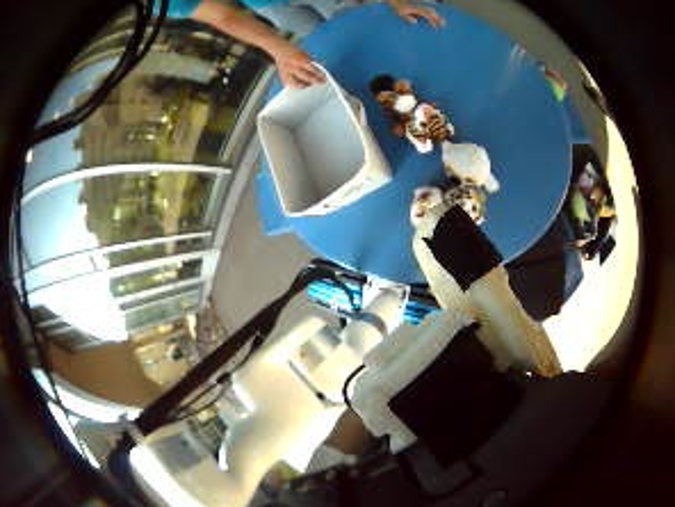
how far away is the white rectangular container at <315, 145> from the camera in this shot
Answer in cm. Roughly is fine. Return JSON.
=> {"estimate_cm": 46}
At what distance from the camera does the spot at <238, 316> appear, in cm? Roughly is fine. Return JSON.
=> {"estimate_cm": 273}
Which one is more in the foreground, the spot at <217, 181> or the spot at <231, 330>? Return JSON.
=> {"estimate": "spot at <217, 181>"}
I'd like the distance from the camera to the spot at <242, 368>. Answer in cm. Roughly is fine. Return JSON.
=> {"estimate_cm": 22}
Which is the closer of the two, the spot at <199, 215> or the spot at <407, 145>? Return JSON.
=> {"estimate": "spot at <407, 145>"}
